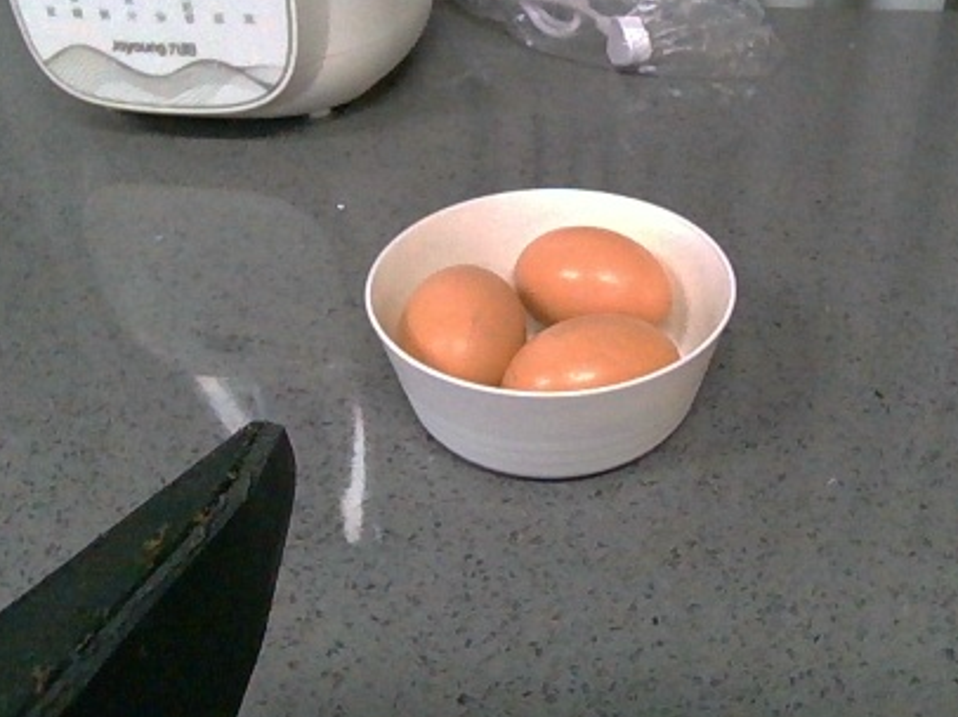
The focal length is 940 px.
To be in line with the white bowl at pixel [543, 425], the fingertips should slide 18 mm left.
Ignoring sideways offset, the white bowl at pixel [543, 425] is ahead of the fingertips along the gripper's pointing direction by 126 mm.
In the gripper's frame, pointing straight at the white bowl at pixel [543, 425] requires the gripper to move down.
